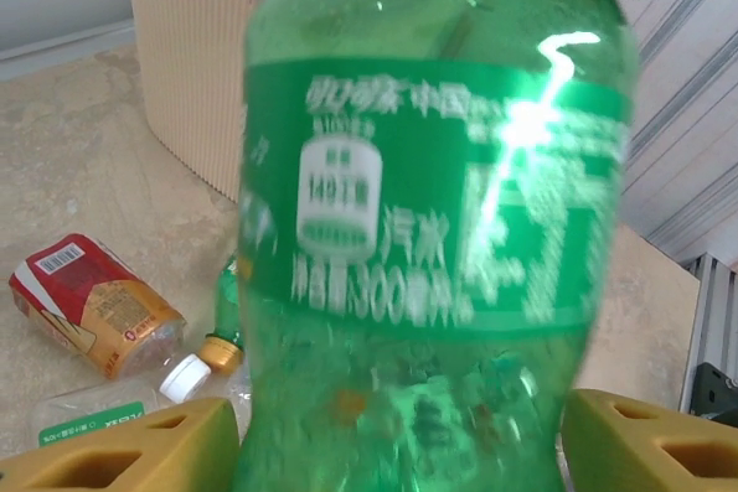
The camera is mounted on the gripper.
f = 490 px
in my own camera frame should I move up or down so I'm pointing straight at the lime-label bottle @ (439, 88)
Up.
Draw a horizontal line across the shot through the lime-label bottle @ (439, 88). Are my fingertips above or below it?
Below.
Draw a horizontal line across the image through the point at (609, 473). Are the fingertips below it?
No.
